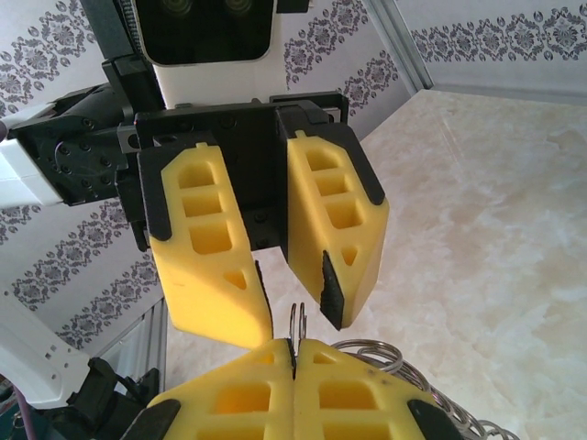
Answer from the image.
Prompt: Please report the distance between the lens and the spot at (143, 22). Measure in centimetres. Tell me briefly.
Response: Looking through the camera, the spot at (143, 22) is about 11.5 centimetres away.

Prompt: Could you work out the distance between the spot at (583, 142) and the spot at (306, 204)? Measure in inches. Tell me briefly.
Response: The estimated distance from the spot at (306, 204) to the spot at (583, 142) is 17.5 inches.

